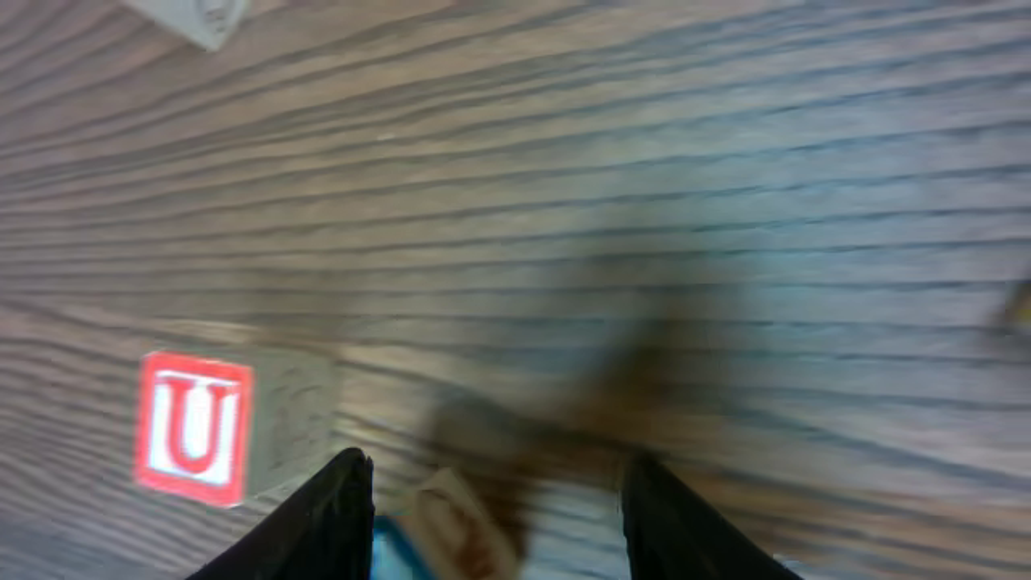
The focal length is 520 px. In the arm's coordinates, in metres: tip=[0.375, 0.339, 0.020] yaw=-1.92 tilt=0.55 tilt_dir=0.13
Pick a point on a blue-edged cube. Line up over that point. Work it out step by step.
Blue-edged cube: pixel (443, 532)
Where the gripper would land: (542, 444)
Error right in the picture ≈ -0.015 m
Error up in the picture ≈ -0.014 m
Picture right, in the arm's axes = (cos(yaw), sin(yaw)) = (cos(-1.92), sin(-1.92)) = (-0.342, -0.940)
Picture up, in the arm's axes = (-sin(yaw), cos(yaw)) = (0.940, -0.342)
Move = error right × picture right + error up × picture up = -0.015 × (-0.342, -0.940) + (-0.014) × (0.940, -0.342) = (-0.008, 0.019) m
Target = tip + move = (0.375, 0.339) + (-0.008, 0.019) = (0.367, 0.358) m
Distance to move = √((-0.008)² + 0.019²) = 0.021 m
Lined up to begin with (within 0.02 m)? 0.021 ≥ 0.02, so no
